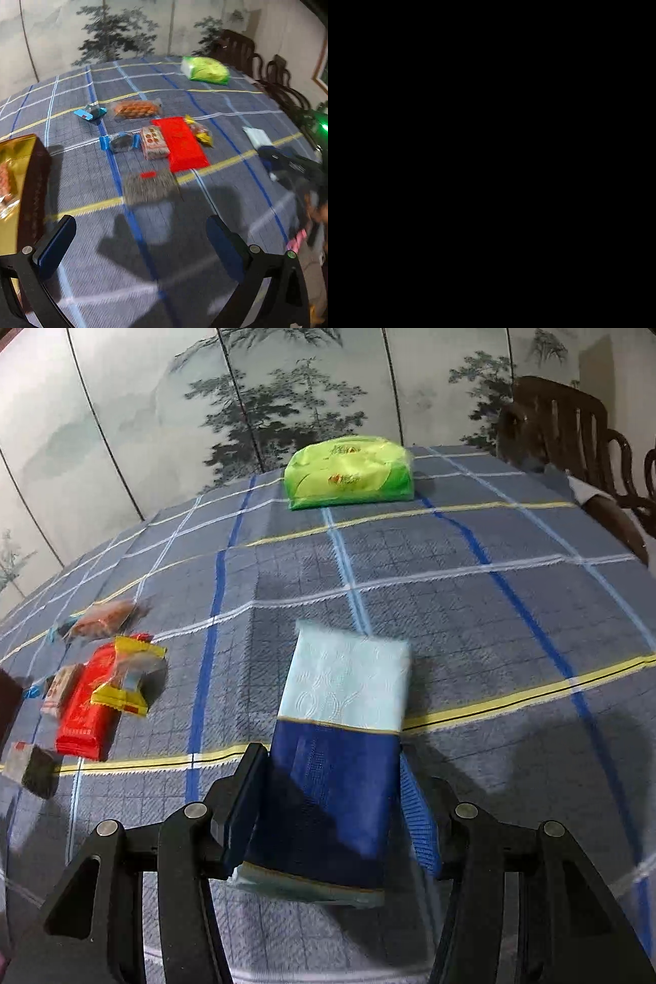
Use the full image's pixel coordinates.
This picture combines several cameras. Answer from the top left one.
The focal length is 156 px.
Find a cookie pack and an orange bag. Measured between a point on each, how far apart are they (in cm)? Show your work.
Cookie pack: at (154, 142), depth ≈ 20.7 cm
Orange bag: at (137, 108), depth ≈ 25.8 cm
Difference across the image ≈ 7.6 cm
Depth difference = 25.8 - 20.7 = 5.1 cm
Distance = √(difference across the image² + depth difference²) = √(7.6² + 5.1²) = 9.2 cm
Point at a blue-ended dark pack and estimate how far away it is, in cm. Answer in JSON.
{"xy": [119, 143], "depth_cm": 21.8}
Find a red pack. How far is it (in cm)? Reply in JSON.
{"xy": [181, 143], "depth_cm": 21.9}
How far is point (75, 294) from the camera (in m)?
0.122
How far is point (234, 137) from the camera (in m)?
0.254
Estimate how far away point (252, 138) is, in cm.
24.5
